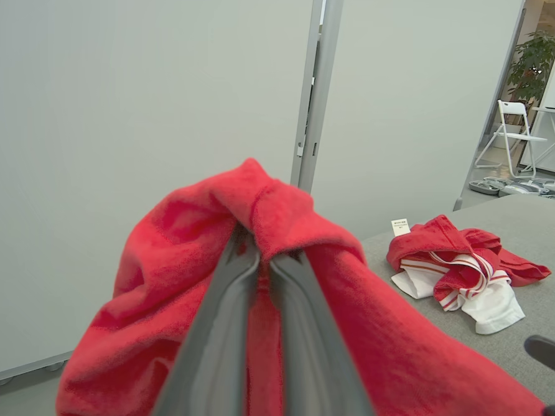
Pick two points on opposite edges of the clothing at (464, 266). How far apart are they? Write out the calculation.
Actual span ≈ 13.9 cm
Edge pixels: (443, 308), (484, 231)
Apparent span = √((484 - 443)² + (308 - 231)²) = 87 px
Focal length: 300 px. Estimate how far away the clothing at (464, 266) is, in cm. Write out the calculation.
Distance = focal length · actual span / apparent span = 300 · 13.9 / 87 = 47.9 cm
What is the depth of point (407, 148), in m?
1.03
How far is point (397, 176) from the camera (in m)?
1.06
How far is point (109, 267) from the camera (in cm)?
65.3
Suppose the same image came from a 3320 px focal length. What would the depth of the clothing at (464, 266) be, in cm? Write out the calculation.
Distance = focal length · actual span / apparent span = 3320 · 13.9 / 87 = 530.4 cm
